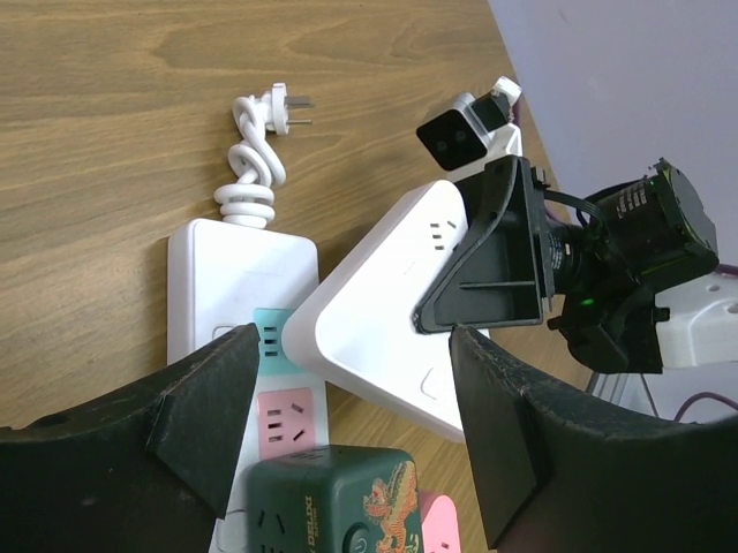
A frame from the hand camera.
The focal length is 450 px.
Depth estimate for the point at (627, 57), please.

Depth: 60.4 cm.

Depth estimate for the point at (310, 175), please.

Depth: 31.7 cm.

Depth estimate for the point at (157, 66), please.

Depth: 25.0 cm.

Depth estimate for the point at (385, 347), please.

Depth: 21.0 cm.

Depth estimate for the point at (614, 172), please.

Depth: 66.8 cm.

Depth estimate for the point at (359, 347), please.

Depth: 20.2 cm.

